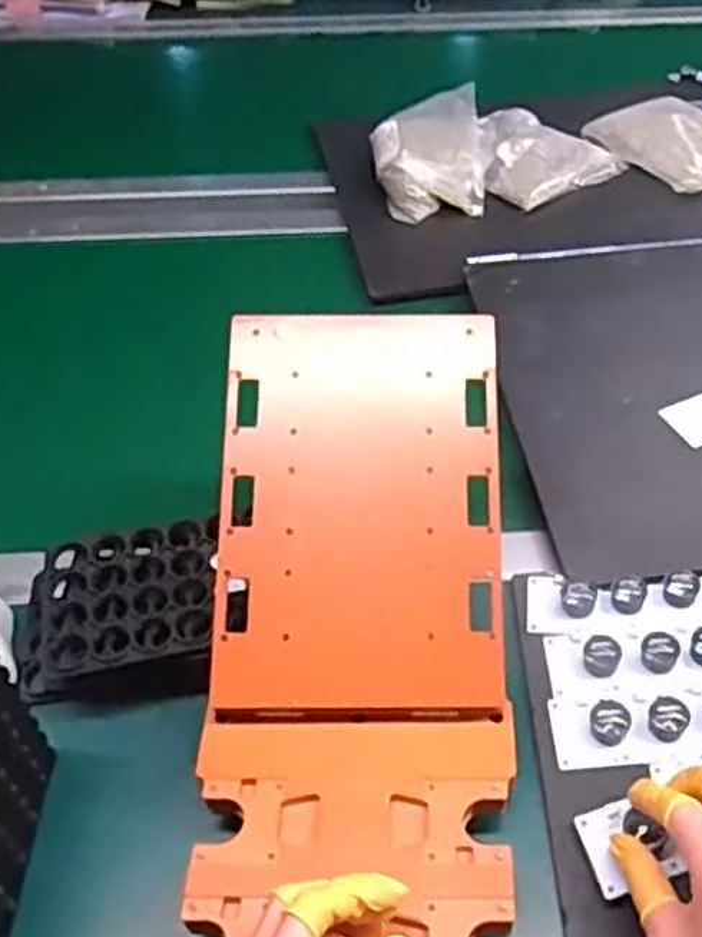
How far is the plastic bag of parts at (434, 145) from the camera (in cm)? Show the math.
Endpoints: (470, 82), (471, 217)
True size ≈ 14.0 cm
Apparent size = √((471 - 470)² + (217 - 82)²) = 135 px
Focal length ≈ 910 px
Depth = focal length · true size / apparent size = 910 · 14.0 / 135 = 94.4 cm
